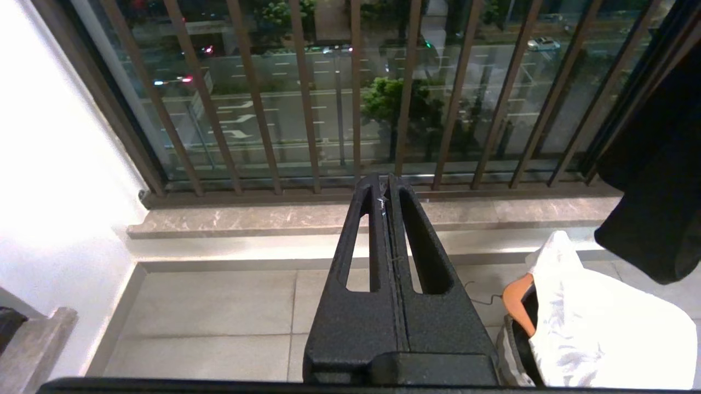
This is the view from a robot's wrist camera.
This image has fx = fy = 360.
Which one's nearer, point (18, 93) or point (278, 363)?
point (18, 93)
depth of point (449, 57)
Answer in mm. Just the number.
839
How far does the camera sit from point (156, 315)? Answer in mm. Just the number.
1189
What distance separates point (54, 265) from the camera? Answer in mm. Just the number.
926
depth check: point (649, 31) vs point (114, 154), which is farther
point (114, 154)
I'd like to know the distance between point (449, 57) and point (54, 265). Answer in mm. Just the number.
1139
